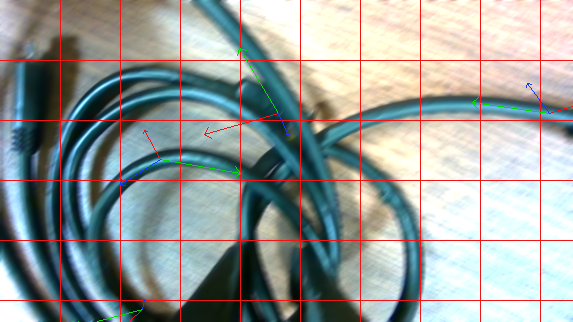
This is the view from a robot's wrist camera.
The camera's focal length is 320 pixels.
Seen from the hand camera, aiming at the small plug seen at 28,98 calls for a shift up.
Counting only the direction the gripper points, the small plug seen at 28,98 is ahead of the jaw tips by 5 centimeters.
